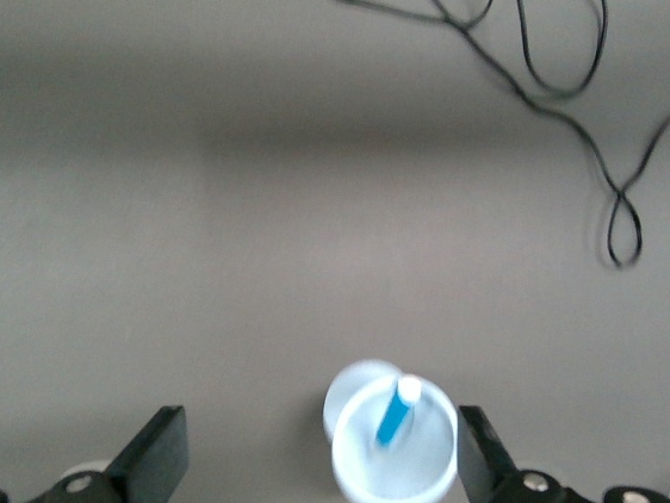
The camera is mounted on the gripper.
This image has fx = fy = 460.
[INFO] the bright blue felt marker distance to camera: 34.2 centimeters.
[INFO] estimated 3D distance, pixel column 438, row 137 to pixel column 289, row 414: 28.6 centimeters.
